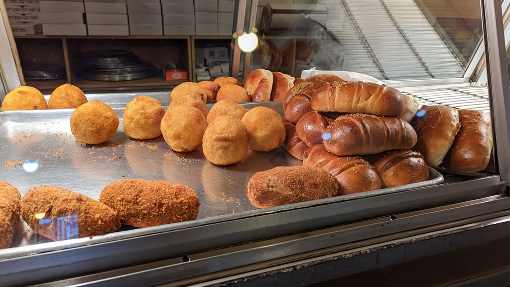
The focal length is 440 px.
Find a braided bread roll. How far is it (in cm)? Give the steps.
Location: (359, 98)
Edge pixels: (311, 96), (405, 101)
Size in the image = √((405 − 311)² + (101 − 96)²) = 94 px
Actual size ≈ 14.8 cm
Distance from the camera = focal length × actual size ÷ size in the image = 440 × 14.8 ÷ 94 = 69.3 cm
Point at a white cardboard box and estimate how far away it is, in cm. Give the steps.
Location: (64, 29)
Edge pixels: (42, 29), (86, 30)
Size in the image = √((86 − 42)² + (30 − 29)²) = 44 px
Actual size ≈ 15.1 cm
Distance from the camera = focal length × actual size ÷ size in the image = 440 × 15.1 ÷ 44 = 151.0 cm
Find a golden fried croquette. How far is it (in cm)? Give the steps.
Location: (151, 202)
Edge pixels: (99, 198), (198, 206)
Size in the image = √((198 − 99)² + (206 − 198)²) = 99 px
Actual size ≈ 13.0 cm
Distance from the camera = focal length × actual size ÷ size in the image = 440 × 13.0 ÷ 99 = 57.8 cm
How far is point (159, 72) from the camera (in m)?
1.882
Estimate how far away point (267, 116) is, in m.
0.802
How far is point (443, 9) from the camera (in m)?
1.339
